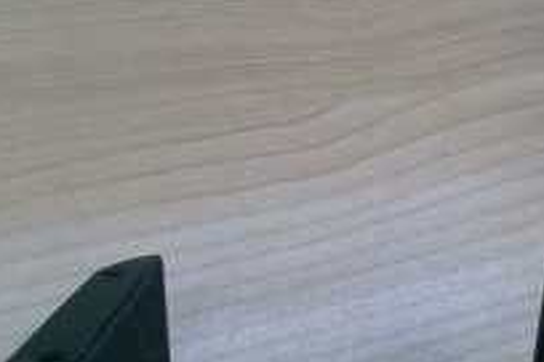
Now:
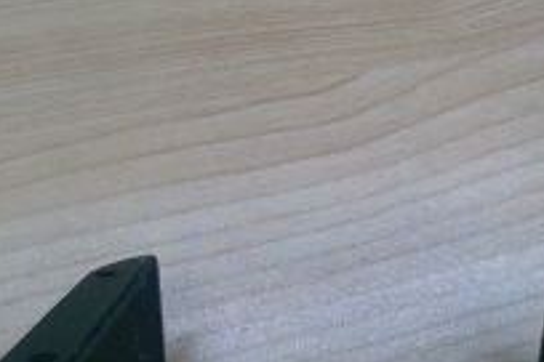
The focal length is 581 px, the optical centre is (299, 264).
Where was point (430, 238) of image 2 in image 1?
[399, 254]
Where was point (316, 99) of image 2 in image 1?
[294, 128]
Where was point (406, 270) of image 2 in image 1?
[378, 282]
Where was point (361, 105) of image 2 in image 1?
[335, 133]
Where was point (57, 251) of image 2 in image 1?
[55, 263]
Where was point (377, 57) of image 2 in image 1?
[349, 90]
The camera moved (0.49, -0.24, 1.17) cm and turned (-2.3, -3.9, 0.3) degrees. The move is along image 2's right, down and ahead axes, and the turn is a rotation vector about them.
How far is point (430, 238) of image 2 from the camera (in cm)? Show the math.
Same point in image 1: (399, 254)
Lens distortion: small
With the camera's turn undone = (399, 254) rotated by (2.3, 3.9, -0.3) degrees = (440, 230)
Shift in x = 440 - 430 = 10 px
Pixels from centre = 440 - 299 = 141 px
Depth = (focal length * move right - pixels from centre * move ahead) / shift = (581 * 0.49 - 141 * 1.17) / 10 = (284.69 - 164.97) / 10 = 119.72 / 10 = 12.0 cm
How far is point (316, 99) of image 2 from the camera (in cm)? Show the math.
Same point in image 1: (294, 128)
Lens distortion: small
With the camera's turn undone = (294, 128) rotated by (2.3, 3.9, -0.3) degrees = (333, 103)
Shift in x = 333 - 316 = 17 px
Pixels from centre = 333 - 299 = 34 px
Depth = (focal length * move right - pixels from centre * move ahead) / shift = (581 * 0.49 - 34 * 1.17) / 17 = (284.69 - 39.78) / 17 = 244.91 / 17 = 14.4 cm
